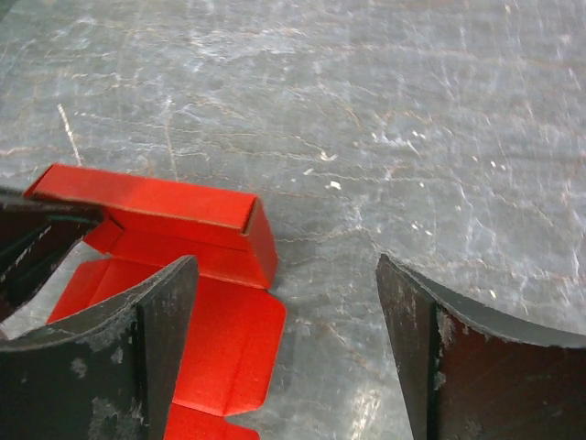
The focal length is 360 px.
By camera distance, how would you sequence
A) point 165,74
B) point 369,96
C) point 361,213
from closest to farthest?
point 361,213 → point 369,96 → point 165,74

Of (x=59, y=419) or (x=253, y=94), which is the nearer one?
(x=59, y=419)

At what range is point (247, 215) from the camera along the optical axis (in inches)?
6.98

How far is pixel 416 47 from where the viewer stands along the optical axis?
0.980 feet

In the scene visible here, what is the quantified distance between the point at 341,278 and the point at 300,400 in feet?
0.270

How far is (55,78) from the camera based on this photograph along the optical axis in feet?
1.066

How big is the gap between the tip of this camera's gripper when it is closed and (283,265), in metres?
0.106

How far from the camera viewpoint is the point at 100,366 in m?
0.074

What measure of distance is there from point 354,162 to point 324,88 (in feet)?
0.235

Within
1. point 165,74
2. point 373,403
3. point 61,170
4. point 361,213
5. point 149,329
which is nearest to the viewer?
point 149,329

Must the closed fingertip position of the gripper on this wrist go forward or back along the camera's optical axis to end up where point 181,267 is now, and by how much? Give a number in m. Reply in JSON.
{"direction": "back", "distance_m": 0.018}

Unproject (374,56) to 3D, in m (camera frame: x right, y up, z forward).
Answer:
(0.070, 0.138, 0.300)

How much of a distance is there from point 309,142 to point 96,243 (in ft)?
0.560

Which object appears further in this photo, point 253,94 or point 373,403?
point 253,94

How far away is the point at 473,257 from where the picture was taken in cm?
24.4

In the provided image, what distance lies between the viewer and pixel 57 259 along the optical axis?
0.212 metres

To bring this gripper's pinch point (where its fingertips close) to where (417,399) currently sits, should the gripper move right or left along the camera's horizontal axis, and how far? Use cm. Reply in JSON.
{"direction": "right", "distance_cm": 4.0}

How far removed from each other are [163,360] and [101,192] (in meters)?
0.115

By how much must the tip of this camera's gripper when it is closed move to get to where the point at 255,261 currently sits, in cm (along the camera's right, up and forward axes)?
(-1.8, -0.5, 5.7)

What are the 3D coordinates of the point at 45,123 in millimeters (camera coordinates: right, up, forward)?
(-216, 85, 311)

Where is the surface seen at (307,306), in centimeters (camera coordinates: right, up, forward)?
(1.1, -5.9, 24.4)

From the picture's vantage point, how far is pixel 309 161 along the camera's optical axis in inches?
10.87

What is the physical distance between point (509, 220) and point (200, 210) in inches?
8.26

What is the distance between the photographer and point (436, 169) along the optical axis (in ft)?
0.869

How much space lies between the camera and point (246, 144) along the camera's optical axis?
11.24 inches

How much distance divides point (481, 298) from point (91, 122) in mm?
336

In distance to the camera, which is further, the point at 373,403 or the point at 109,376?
the point at 373,403
